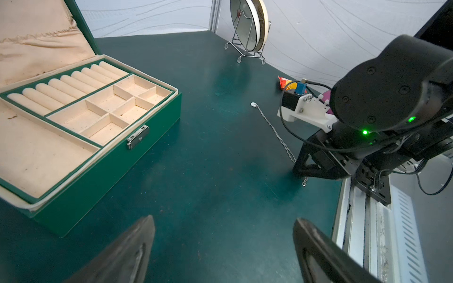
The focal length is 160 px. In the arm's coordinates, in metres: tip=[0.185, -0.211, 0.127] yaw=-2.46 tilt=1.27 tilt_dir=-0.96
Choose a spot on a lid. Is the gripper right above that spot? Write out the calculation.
Lid: at (44, 43)
Spot straight below the gripper: (198, 264)
Error right in the image: about -0.269 m
Error up in the image: about 0.227 m
Image right, in the arm's axes = (cos(yaw), sin(yaw)) = (cos(-2.46), sin(-2.46)) = (-0.777, -0.630)
Image up, in the arm's axes = (-sin(yaw), cos(yaw)) = (0.630, -0.777)
Move = error right * image right + error up * image up = -0.269 * (-0.777, -0.630) + 0.227 * (0.630, -0.777) = (0.352, -0.007) m
Target = tip + move = (0.185, -0.211) + (0.352, -0.007) = (0.537, -0.218) m
Length of the move = sqrt(0.352^2 + (-0.007)^2) = 0.352 m
Lined up (within 0.02 m)? 0.352 >= 0.02, so no
